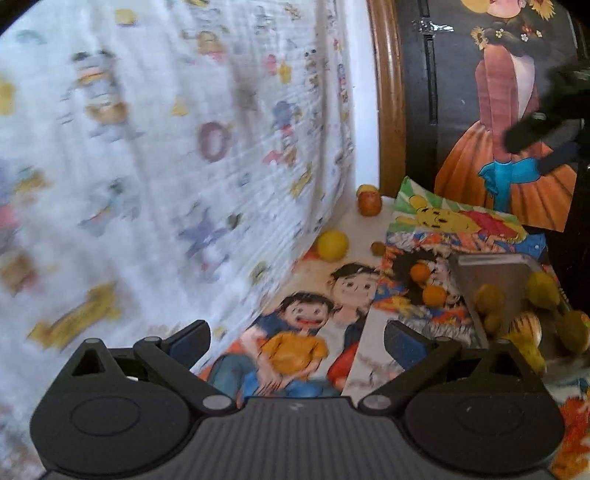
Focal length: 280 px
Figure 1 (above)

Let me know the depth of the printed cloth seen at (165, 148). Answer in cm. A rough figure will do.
That's 17 cm.
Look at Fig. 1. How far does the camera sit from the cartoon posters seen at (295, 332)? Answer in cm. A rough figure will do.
It's about 34 cm away.
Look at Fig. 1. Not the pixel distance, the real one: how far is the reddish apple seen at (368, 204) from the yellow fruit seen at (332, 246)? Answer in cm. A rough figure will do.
I get 23 cm.
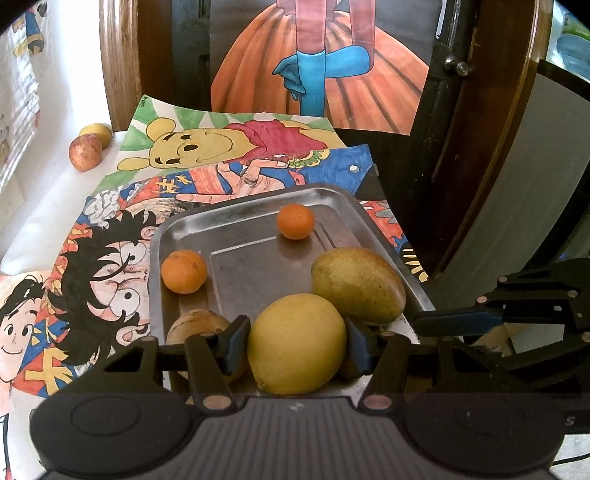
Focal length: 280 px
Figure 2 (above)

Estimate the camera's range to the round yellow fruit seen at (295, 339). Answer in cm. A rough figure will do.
Around 13 cm.
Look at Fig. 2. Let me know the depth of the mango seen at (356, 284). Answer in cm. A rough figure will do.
The mango seen at (356, 284) sits about 16 cm away.
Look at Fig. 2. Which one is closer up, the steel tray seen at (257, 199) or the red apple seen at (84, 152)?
The steel tray is closer to the camera.
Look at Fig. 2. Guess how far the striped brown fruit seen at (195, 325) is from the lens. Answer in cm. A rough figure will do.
Approximately 15 cm.
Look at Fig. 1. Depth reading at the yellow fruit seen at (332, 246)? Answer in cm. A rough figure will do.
Its depth is about 47 cm.
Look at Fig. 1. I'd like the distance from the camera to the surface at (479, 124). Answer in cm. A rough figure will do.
The camera is 68 cm from the surface at (479, 124).
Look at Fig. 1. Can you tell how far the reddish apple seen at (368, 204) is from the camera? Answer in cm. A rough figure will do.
Maybe 64 cm.
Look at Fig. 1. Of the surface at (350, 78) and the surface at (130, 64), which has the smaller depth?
The surface at (130, 64) is the nearer one.
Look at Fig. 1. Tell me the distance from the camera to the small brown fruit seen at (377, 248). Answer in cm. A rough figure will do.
Maybe 49 cm.
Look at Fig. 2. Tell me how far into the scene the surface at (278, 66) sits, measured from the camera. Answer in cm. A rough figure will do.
Estimated at 56 cm.
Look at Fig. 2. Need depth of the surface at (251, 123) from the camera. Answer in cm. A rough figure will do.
Maybe 45 cm.
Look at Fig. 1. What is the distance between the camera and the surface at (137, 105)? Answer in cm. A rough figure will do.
14 cm from the camera.
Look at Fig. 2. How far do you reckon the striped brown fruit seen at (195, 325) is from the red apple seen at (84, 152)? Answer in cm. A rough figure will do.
About 38 cm, straight-line.
